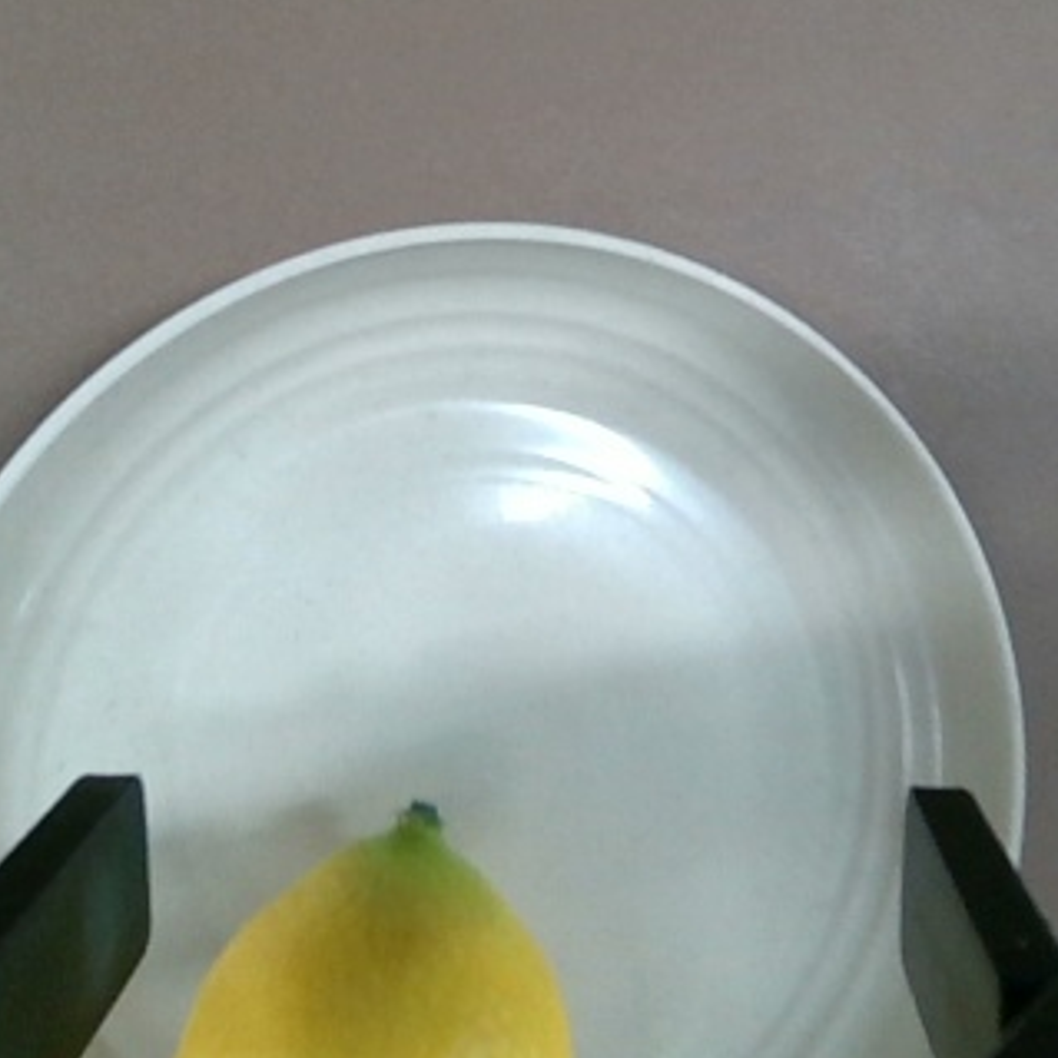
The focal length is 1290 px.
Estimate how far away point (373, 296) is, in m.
0.222
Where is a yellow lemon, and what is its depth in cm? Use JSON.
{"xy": [373, 1013], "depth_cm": 17.5}
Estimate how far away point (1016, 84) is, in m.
0.283
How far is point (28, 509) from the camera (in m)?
0.197
